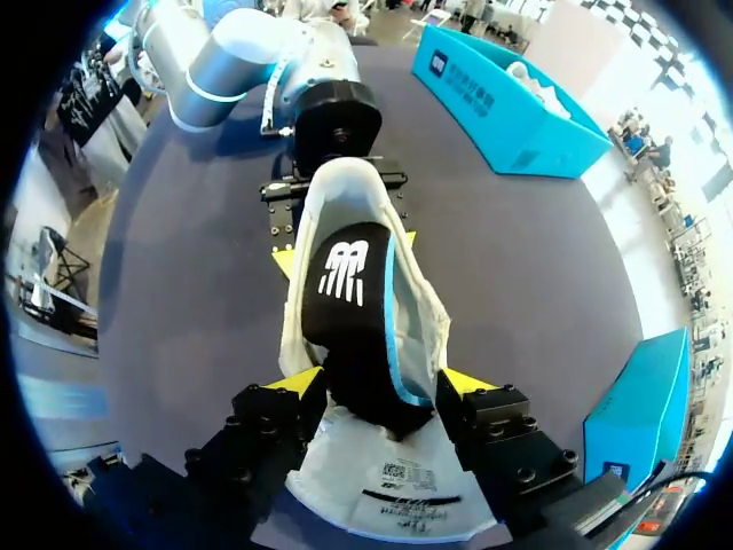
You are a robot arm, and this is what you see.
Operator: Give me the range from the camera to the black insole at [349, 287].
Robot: It's 12.9 cm away.
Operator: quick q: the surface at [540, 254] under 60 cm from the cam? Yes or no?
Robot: yes
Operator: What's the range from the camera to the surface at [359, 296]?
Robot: The surface at [359, 296] sits about 12.5 cm away.
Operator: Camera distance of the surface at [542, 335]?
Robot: It's 24.6 cm away.
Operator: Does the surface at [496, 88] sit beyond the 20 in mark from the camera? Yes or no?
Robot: no
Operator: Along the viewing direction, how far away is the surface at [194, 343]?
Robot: Estimated at 18.2 cm.
